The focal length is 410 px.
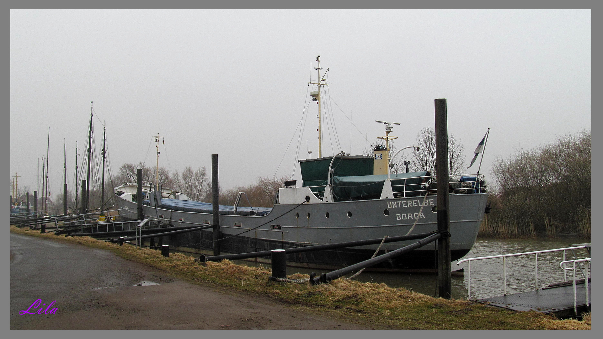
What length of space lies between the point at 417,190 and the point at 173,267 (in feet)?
23.0

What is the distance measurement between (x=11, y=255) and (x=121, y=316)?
30.2 feet

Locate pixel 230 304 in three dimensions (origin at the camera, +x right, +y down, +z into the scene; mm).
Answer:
(-1074, 2045, 6227)

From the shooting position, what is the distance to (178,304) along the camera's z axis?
6.14 metres

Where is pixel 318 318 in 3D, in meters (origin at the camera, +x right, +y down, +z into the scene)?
(0.23, 2.01, 5.53)

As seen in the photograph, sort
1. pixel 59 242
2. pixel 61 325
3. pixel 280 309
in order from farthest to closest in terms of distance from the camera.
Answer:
1. pixel 59 242
2. pixel 280 309
3. pixel 61 325

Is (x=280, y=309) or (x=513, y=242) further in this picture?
(x=513, y=242)

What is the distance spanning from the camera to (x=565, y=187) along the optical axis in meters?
27.1

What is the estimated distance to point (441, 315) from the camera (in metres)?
5.87

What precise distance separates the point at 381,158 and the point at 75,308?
12.0 meters

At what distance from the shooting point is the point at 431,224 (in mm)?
12258

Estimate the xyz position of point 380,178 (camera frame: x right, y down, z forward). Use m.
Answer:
(2.61, 0.29, 13.64)

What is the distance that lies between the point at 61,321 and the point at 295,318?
297cm

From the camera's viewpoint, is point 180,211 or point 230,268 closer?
point 230,268

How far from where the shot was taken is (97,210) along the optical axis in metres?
32.4

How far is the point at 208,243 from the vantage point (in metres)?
20.0

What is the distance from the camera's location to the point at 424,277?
41.9 feet

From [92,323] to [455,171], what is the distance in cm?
2939

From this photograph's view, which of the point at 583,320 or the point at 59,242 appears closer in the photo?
the point at 583,320

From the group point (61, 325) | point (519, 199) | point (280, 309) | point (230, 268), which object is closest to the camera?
point (61, 325)

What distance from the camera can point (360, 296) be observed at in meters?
6.64

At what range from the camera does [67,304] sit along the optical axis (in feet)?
20.0

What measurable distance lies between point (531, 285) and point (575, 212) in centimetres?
1774
